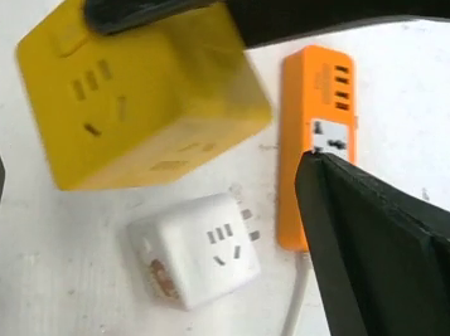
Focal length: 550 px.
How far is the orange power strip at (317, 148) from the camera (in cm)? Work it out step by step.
Actual size ~ 5.7 cm
Endpoints: (278, 147), (354, 149)
Size in pixels = sqrt((354 - 278)**2 + (149 - 147)**2) = 76 px
Distance from the camera = focal length * actual size / size in pixels = 550 * 5.7 / 76 = 41.2 cm
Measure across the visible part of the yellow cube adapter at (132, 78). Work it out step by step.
Actual size ~ 7.6 cm
Endpoints: (37, 121), (237, 32)
Size in pixels = sqrt((237 - 37)**2 + (121 - 32)**2) = 219 px
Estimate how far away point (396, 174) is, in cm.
47.3
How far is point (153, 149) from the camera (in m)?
0.168
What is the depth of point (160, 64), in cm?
15.8
